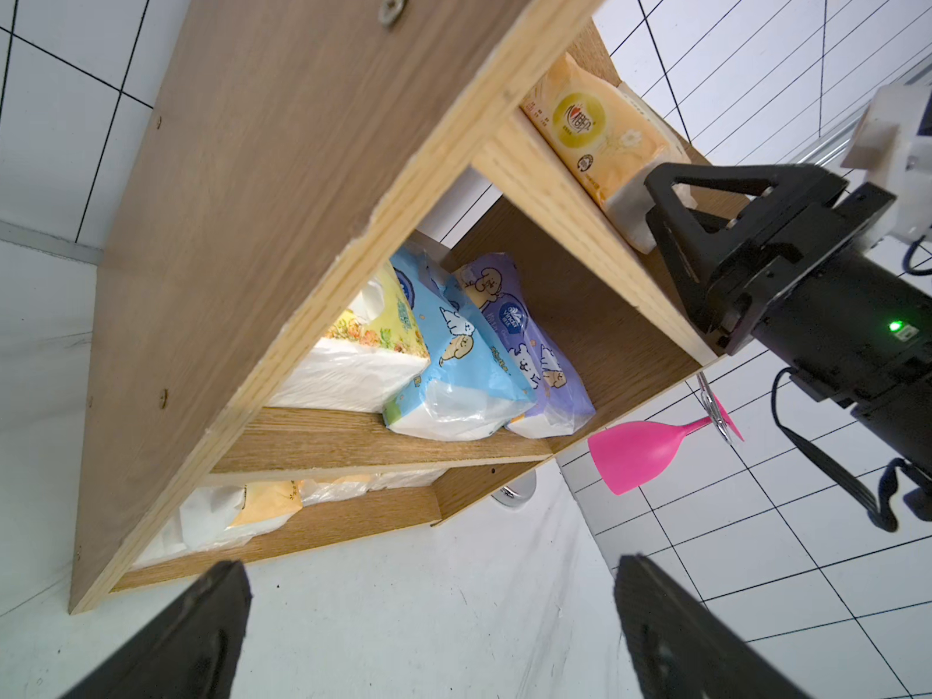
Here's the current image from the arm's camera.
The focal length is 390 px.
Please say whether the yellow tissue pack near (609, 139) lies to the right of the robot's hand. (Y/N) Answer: Y
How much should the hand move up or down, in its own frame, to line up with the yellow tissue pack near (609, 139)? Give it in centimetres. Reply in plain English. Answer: That's 8.8 centimeters up, gripper frame.
